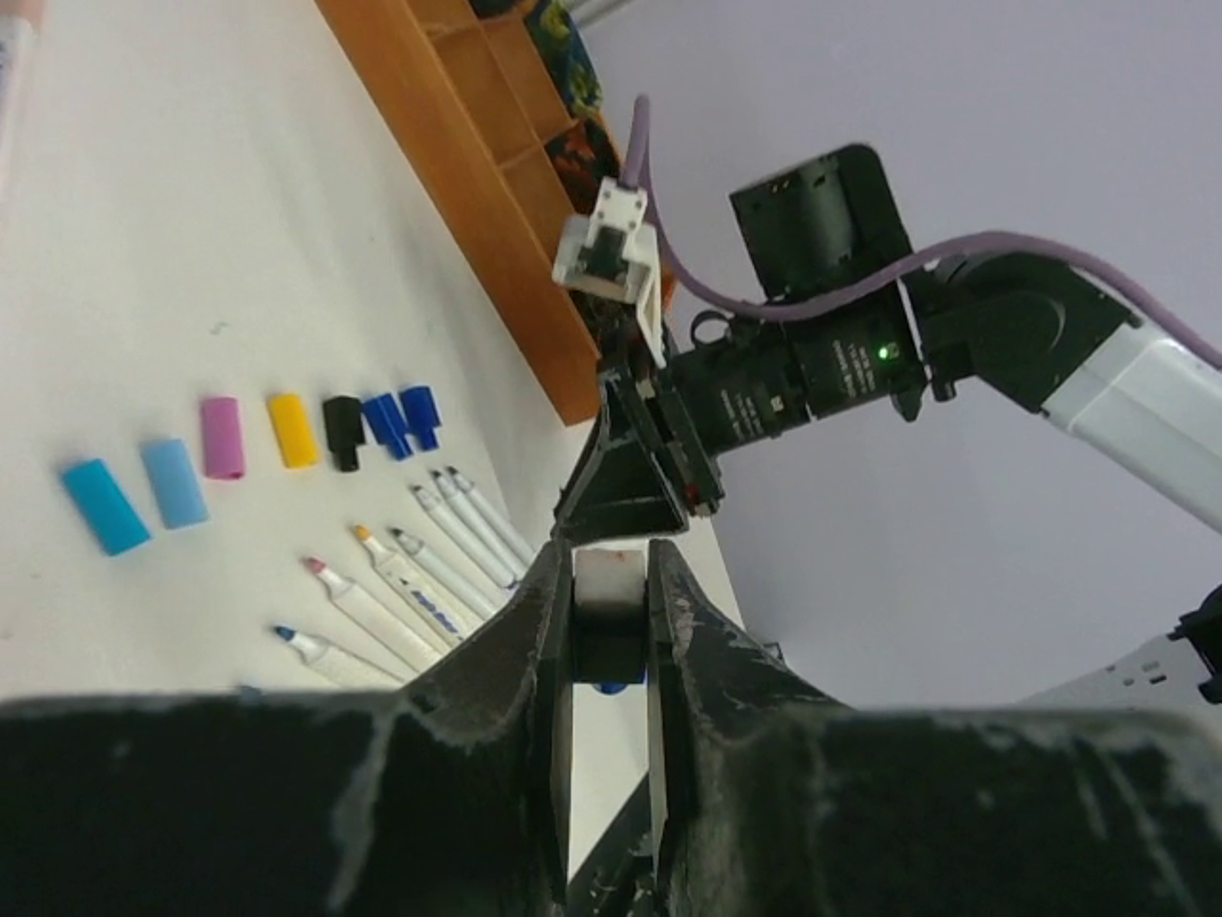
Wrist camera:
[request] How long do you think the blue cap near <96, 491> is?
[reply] 30 mm end to end.
